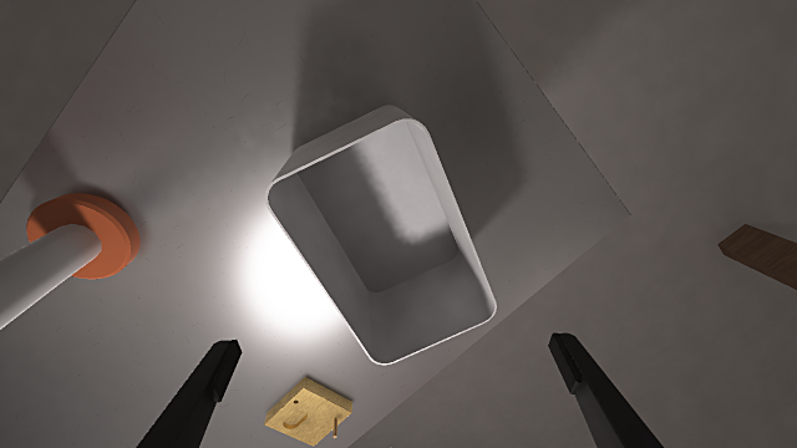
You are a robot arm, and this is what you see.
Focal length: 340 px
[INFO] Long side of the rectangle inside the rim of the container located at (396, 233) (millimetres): 199 mm
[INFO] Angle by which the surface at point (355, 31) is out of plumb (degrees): 90 degrees
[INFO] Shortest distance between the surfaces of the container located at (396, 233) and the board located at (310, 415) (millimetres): 163 mm
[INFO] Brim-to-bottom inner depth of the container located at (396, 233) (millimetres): 116 mm
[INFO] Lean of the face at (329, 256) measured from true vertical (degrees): 0 degrees
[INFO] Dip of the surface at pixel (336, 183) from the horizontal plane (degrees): 0 degrees
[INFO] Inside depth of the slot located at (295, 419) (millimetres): 6 mm
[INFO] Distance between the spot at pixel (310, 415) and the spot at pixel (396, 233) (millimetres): 296 mm
